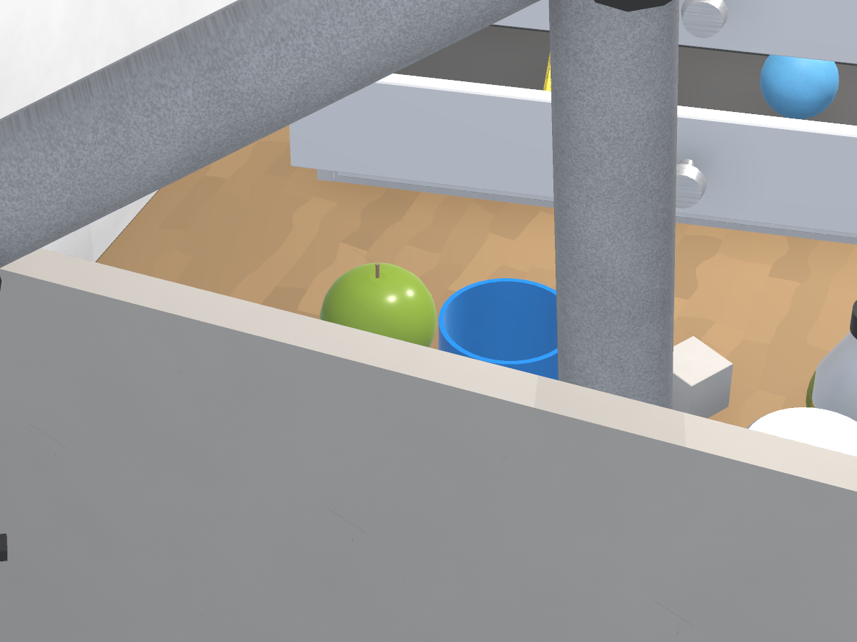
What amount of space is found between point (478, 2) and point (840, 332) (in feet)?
2.07

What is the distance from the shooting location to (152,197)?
1.56 m

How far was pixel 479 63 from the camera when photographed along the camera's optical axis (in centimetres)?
150.8

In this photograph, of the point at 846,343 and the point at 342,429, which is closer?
the point at 342,429

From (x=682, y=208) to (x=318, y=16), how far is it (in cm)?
54.1

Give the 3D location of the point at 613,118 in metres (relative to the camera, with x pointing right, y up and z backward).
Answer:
(0.076, 0.083, -0.928)

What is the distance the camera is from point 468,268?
4.905ft

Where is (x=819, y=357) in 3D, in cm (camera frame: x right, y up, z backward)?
(24.6, -2.3, -142.2)

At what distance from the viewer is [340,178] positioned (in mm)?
1572

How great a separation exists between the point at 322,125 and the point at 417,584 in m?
0.46

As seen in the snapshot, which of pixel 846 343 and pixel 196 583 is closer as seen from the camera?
pixel 196 583

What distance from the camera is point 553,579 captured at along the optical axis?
0.96 m

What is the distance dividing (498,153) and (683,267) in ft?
0.61

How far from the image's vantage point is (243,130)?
2.910ft

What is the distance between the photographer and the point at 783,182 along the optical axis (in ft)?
4.42

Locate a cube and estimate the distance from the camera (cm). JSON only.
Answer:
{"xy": [700, 379], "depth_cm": 135.0}

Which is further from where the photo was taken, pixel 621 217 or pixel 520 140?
pixel 520 140

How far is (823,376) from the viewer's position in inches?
48.31
